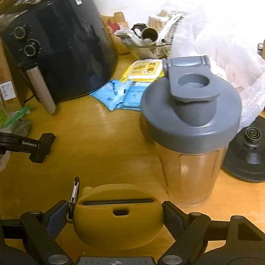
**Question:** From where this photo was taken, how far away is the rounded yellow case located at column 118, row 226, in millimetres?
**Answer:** Around 107 mm.

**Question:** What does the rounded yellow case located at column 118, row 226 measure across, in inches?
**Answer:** Roughly 2.2 in.

